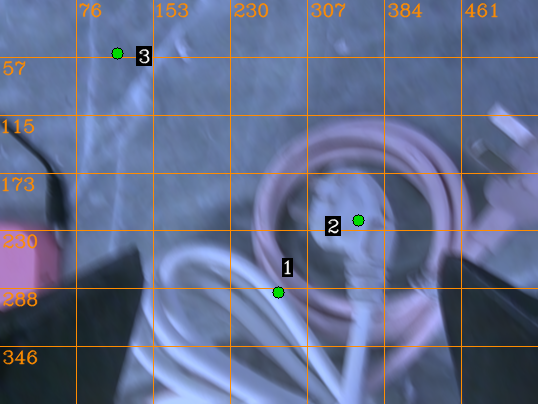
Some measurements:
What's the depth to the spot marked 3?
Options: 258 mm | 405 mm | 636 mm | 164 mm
258 mm
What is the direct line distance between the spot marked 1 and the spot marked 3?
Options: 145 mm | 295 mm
145 mm
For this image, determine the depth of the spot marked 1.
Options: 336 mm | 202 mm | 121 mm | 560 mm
202 mm
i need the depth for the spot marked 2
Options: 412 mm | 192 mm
192 mm
